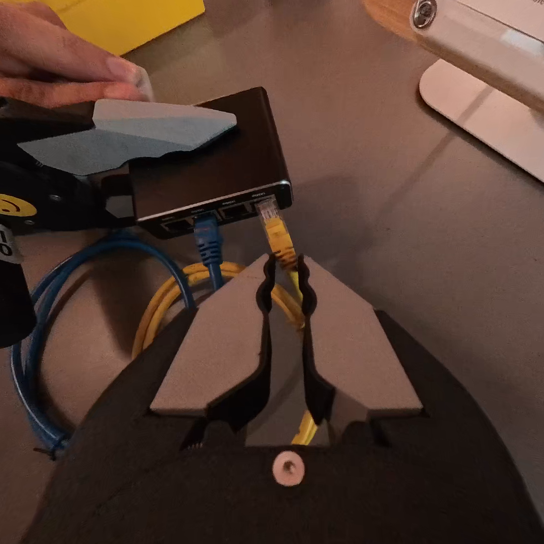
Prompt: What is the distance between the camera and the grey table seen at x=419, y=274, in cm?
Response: The camera is 19.0cm from the grey table seen at x=419, y=274.

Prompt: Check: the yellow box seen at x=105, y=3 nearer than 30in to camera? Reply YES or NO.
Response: YES

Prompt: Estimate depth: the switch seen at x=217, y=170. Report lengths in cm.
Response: 14.5cm.

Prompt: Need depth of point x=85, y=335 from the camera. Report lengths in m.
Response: It's about 0.219m away.

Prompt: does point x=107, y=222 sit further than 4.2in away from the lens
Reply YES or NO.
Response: YES

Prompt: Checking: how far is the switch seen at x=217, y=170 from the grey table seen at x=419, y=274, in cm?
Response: Roughly 15.3cm in a straight line.

